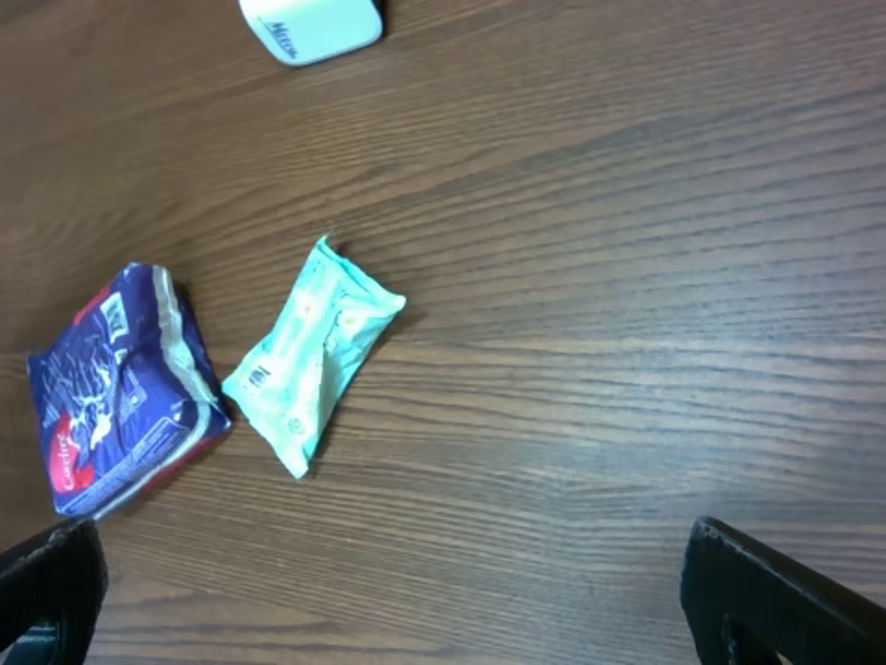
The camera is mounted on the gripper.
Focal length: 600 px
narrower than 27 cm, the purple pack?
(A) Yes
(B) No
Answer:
A
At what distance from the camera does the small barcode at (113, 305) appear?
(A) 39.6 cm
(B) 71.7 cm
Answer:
A
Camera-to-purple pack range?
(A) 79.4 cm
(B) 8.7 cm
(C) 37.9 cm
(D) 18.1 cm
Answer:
C
